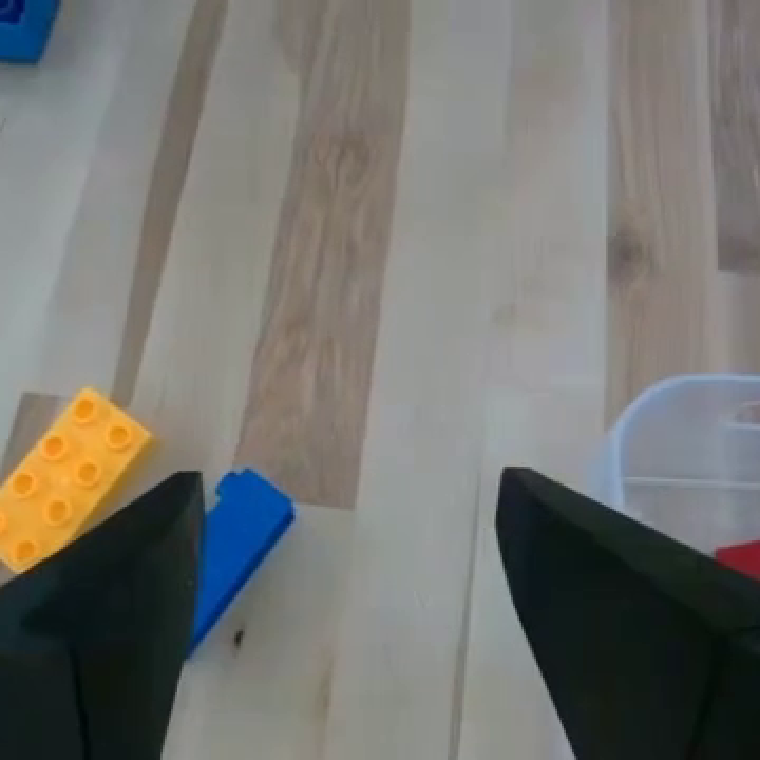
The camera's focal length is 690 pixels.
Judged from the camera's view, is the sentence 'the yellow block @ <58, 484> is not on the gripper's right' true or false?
true
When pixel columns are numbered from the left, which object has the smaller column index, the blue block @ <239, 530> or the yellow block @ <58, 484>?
the yellow block
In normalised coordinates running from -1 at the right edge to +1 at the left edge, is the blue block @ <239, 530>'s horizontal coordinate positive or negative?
positive
